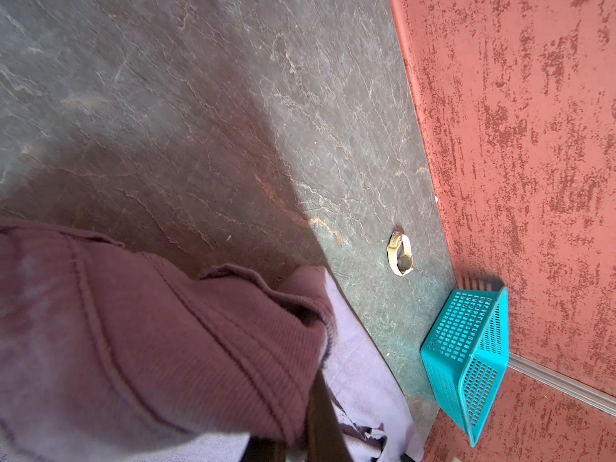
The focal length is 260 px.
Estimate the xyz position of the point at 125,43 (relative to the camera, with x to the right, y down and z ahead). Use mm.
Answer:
(-134, -129, 183)

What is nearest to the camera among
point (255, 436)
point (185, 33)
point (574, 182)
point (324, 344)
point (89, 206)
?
point (255, 436)

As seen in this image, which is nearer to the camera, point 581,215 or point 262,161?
point 262,161

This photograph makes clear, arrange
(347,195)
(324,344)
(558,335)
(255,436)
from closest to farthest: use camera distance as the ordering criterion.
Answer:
1. (255,436)
2. (324,344)
3. (347,195)
4. (558,335)

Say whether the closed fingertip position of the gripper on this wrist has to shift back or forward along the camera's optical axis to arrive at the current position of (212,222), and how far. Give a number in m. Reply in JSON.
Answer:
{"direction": "forward", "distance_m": 0.153}

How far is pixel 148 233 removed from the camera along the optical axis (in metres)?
0.212

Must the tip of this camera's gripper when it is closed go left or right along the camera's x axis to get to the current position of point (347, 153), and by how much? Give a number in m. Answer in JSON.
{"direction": "right", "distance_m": 0.059}

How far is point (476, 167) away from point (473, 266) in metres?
0.290

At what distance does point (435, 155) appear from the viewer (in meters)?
0.516

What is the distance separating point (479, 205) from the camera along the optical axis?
0.536 m

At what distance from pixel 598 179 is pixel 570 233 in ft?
0.367

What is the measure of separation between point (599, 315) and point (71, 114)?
2.804 feet

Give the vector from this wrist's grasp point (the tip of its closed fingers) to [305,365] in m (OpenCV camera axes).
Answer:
(0.005, -0.010, -0.011)

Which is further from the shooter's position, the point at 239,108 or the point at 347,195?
the point at 347,195

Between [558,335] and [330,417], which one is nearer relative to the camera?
[330,417]

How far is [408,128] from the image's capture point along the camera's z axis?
1.464ft

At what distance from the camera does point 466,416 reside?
1.959 feet

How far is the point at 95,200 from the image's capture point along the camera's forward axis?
18.5cm

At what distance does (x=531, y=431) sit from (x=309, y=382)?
102.2cm

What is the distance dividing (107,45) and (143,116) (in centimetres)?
4.6

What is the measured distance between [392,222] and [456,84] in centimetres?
21.9

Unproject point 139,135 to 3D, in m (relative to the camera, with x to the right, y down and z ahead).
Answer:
(-0.133, -0.070, 0.197)

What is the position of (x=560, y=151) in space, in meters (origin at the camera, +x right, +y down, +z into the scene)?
(0.360, -0.106, 0.390)

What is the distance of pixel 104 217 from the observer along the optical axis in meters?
0.191

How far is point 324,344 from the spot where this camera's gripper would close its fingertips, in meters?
0.016

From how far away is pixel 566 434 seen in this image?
0.719 m

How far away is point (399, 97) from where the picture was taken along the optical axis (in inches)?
16.33
